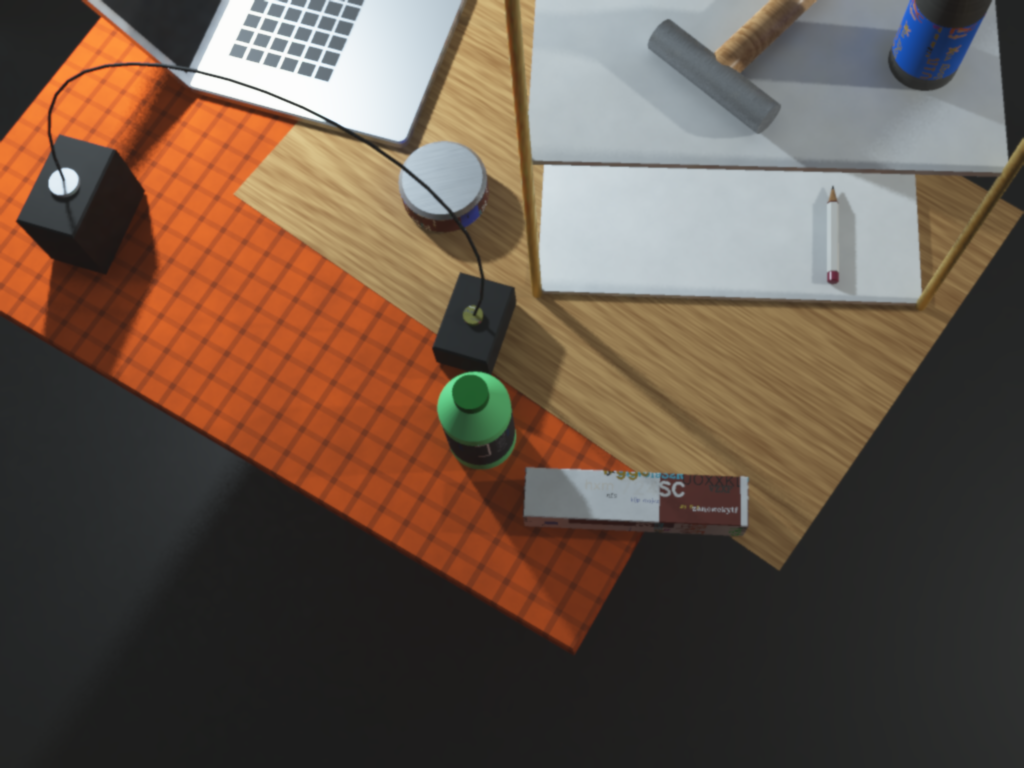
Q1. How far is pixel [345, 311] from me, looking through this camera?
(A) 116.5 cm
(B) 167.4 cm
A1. A

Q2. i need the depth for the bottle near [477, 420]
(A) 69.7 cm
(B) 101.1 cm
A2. B

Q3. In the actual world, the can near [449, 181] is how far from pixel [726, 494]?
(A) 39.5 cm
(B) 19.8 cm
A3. A

